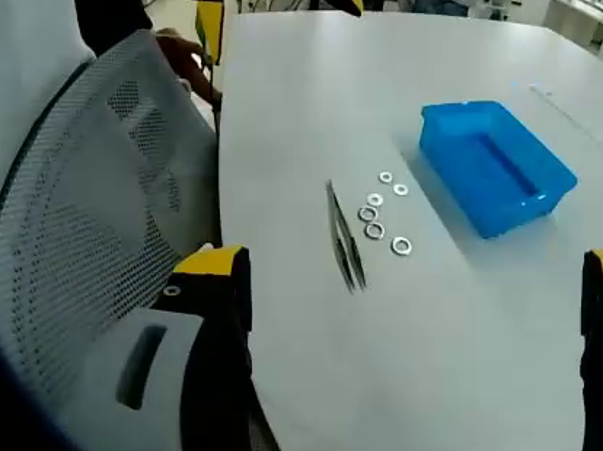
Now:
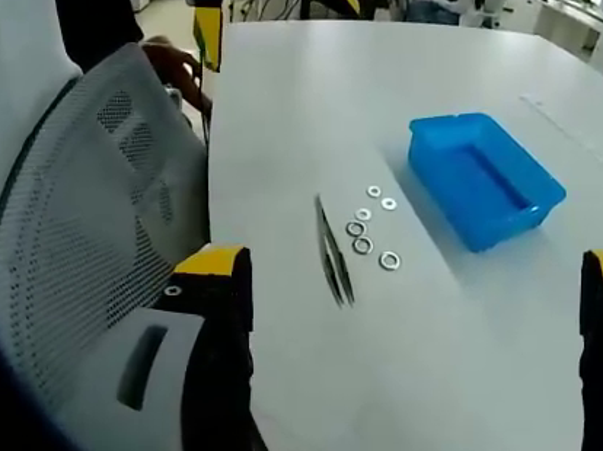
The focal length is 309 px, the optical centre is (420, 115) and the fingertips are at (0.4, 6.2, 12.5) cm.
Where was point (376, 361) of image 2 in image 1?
[386, 348]
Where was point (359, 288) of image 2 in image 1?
[370, 273]
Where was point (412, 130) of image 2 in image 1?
[424, 116]
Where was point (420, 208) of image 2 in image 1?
[431, 194]
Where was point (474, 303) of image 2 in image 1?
[483, 289]
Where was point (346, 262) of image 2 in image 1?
[358, 247]
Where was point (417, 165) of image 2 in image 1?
[429, 151]
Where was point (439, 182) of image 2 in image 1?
[450, 169]
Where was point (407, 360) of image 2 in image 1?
[417, 347]
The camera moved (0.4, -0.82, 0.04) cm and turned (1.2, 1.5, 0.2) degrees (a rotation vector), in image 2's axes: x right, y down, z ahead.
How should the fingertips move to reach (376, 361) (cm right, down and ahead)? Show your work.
Match in image 1: (386, 348)
Lens distortion: too large to triangulate
Depth by eye ≈ 17.1 cm
Right of the camera ≈ -3.2 cm
Down from the camera ≈ 18.0 cm
From the fingertips = (right, down, depth) - fingertips = (-3.2, 18.0, 17.1) - (0.4, 6.2, 12.5) = (-3.6, 11.8, 4.6) cm
Would the fingertips close on that exact spot? no
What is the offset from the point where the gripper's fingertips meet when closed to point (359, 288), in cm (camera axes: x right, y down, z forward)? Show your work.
Match in image 1: (370, 273)
Lens distortion: too large to triangulate
Depth by eye ≈ 22.3 cm
Right of the camera ≈ -5.1 cm
Down from the camera ≈ 14.3 cm
From the fingertips = (right, down, depth) - fingertips = (-5.1, 14.3, 22.3) - (0.4, 6.2, 12.5) = (-5.5, 8.1, 9.8) cm
Would the fingertips close on that exact spot? no
